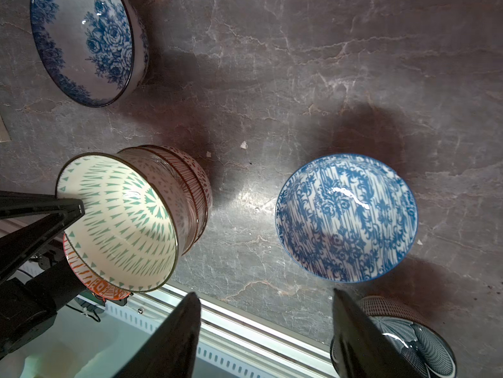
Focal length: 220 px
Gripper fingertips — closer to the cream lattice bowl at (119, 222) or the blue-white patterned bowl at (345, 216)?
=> The blue-white patterned bowl.
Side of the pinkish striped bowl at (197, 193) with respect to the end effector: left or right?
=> Left.
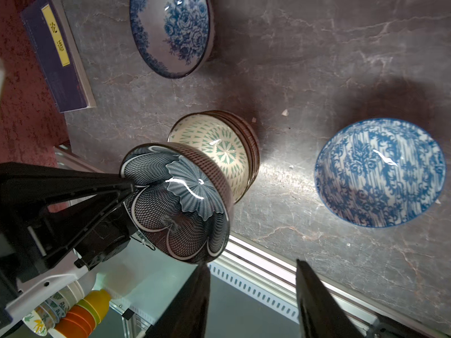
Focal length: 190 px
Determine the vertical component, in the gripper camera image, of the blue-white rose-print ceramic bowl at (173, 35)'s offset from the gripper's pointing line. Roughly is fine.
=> Up 122 mm.
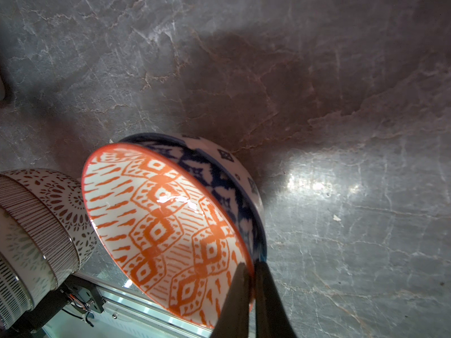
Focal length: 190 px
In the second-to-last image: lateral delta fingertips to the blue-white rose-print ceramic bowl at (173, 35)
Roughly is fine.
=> Left 113 mm.
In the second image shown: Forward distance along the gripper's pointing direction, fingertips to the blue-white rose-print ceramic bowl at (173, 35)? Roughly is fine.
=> Around 261 mm.
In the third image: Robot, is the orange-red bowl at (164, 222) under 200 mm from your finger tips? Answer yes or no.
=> Yes.
